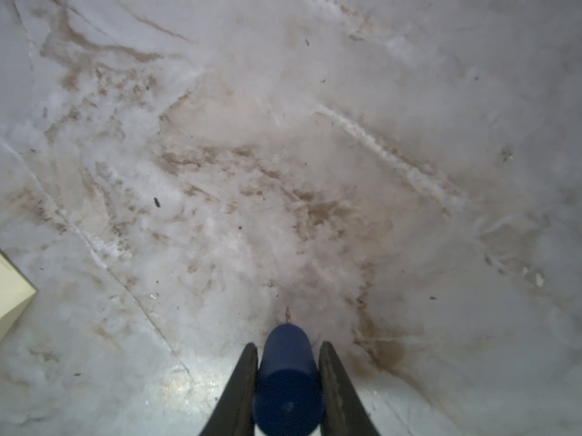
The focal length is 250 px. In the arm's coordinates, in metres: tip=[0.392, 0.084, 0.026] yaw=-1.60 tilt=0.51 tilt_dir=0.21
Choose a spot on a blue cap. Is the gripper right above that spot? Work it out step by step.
Blue cap: pixel (286, 377)
Where the gripper would land: (285, 355)
Offset right in the picture ≈ 0.003 m
Offset up in the picture ≈ 0.003 m
Picture right, in the arm's axes = (cos(yaw), sin(yaw)) = (cos(-1.60), sin(-1.60)) = (-0.029, -1.000)
Picture up, in the arm's axes = (-sin(yaw), cos(yaw)) = (1.000, -0.029)
Move = offset right × picture right + offset up × picture up = 0.003 × (-0.029, -1.000) + 0.003 × (1.000, -0.029) = (0.003, -0.003) m
New position = tip + move = (0.392, 0.084) + (0.003, -0.003) = (0.395, 0.081) m
Distance to move = √(0.003² + (-0.003)²) = 0.004 m
Lined up (within 0.02 m)? 0.004 < 0.02, so yes
